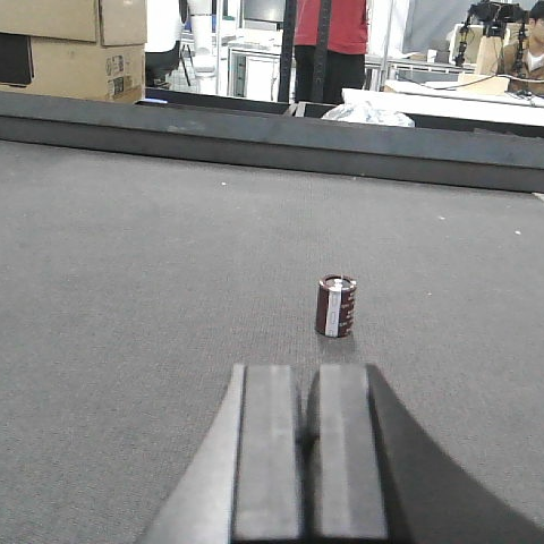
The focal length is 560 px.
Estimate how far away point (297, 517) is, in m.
0.076
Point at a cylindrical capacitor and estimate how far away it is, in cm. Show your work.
Position in the image: (336, 294)
Endpoints: (332, 335), (338, 275)
Size in the image = sqrt((338 - 332)^2 + (335 - 275)^2) = 60 px
Real size ≈ 4.8 cm
Distance = focal length * real size / size in the image = 560 * 4.8 / 60 = 44.8 cm
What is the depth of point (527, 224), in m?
0.743
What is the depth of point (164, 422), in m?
0.334
